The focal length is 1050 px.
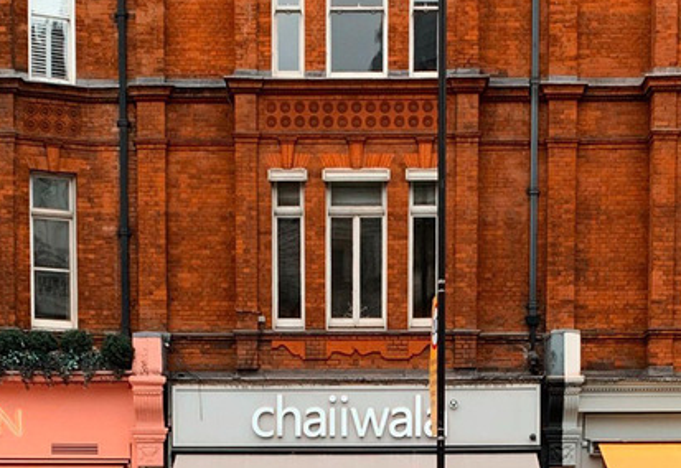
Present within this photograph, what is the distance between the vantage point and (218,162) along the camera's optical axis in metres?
15.5

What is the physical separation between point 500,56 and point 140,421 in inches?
292

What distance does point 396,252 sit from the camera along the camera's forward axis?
50.5 ft

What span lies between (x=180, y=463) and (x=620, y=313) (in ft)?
22.1

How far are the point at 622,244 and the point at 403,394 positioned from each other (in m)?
3.92

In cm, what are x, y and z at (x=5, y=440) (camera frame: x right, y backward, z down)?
(-474, -1494, 293)

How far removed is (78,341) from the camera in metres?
14.9

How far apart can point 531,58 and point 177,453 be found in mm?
7668

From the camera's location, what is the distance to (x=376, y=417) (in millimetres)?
14935

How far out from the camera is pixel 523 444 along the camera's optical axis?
48.8 ft

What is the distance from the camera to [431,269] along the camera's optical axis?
50.8ft

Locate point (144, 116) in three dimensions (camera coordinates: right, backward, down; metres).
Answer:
(-2.88, -15.45, -1.73)

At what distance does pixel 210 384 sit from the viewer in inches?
587

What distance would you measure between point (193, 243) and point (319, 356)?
250 cm

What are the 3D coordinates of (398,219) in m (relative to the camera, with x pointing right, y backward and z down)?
(0.85, -15.39, -0.21)

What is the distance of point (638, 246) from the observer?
1535 centimetres

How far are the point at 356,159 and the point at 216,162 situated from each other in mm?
2087

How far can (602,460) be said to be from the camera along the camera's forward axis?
589 inches
